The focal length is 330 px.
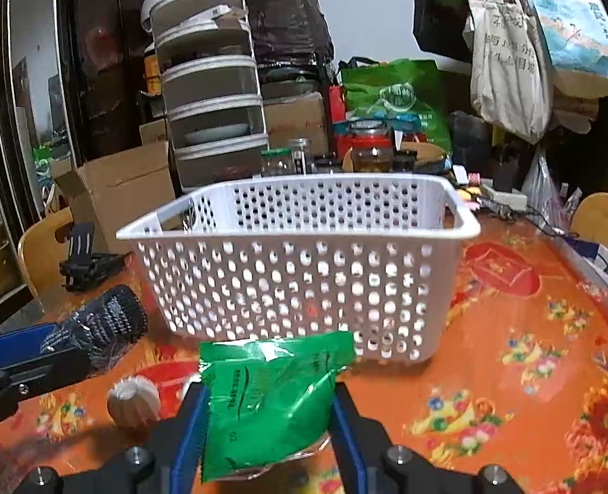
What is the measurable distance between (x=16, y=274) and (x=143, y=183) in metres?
0.687

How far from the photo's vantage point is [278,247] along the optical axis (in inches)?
8.89

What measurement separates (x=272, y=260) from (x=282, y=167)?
0.422 metres

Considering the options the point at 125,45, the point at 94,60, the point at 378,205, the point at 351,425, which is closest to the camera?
the point at 351,425

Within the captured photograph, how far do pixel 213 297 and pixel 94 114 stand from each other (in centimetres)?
114.3

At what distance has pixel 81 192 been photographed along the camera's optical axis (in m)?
0.508

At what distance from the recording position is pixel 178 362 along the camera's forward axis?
288mm

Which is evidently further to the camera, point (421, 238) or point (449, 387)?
point (449, 387)

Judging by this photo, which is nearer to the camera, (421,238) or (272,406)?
(272,406)

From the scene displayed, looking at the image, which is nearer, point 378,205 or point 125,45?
point 378,205

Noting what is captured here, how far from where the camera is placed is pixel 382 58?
4.216 feet

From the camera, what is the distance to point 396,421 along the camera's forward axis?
208 millimetres

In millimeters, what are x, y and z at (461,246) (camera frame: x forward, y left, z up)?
(201, -103, 4)

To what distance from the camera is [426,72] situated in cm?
103.8

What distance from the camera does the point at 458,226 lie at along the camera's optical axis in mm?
238

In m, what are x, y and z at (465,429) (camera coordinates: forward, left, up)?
(0.191, -0.120, -0.123)

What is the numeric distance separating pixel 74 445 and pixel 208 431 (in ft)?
0.655

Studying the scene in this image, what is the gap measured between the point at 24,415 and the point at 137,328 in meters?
0.230

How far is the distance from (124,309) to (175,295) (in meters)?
0.138

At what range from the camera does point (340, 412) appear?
0.097m

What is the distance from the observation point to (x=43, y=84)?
176.3 cm

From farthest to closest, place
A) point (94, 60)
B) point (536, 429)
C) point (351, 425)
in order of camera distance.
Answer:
1. point (94, 60)
2. point (536, 429)
3. point (351, 425)

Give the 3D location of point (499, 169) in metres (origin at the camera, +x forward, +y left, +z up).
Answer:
(0.671, -0.459, 0.199)
